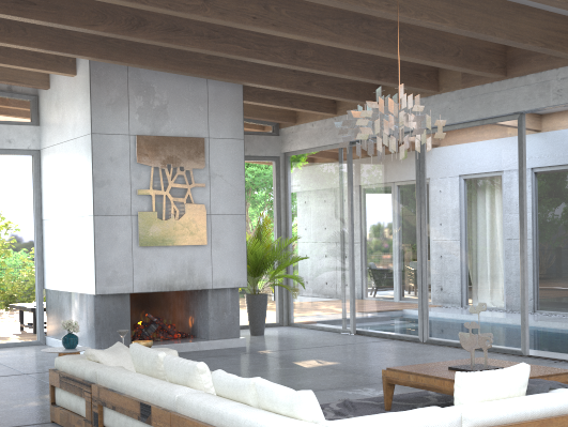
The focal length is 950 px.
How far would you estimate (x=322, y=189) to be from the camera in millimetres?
14109

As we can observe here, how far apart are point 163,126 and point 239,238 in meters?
1.72

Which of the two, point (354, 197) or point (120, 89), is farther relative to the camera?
point (354, 197)

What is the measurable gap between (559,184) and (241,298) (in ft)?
18.5

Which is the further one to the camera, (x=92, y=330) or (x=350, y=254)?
(x=350, y=254)

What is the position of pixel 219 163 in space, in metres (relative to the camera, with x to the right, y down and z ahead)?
(-0.82, -0.64, 12.14)

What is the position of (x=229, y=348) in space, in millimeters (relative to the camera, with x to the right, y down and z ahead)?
(-698, 1726, 12068)

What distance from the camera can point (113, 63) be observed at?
10.9 meters

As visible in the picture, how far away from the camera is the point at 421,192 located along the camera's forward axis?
12221 millimetres

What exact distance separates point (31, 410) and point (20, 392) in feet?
3.47

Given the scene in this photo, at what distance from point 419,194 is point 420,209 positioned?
0.64 ft

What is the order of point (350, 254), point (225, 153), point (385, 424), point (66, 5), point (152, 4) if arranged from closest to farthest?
point (385, 424), point (152, 4), point (66, 5), point (225, 153), point (350, 254)

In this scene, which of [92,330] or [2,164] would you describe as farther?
[2,164]

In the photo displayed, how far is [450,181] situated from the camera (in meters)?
11.7

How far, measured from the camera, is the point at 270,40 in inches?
413

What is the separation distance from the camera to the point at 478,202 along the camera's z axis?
37.1ft

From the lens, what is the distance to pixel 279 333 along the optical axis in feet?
45.4

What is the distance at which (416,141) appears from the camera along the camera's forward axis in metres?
6.76

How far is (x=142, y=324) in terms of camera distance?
12272 mm

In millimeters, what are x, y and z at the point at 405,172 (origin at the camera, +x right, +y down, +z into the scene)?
(1605, -531, 12519)

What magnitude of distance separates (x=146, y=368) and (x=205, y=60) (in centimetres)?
592

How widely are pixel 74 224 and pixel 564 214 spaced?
8186mm

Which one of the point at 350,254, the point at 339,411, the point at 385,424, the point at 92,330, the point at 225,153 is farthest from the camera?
the point at 350,254
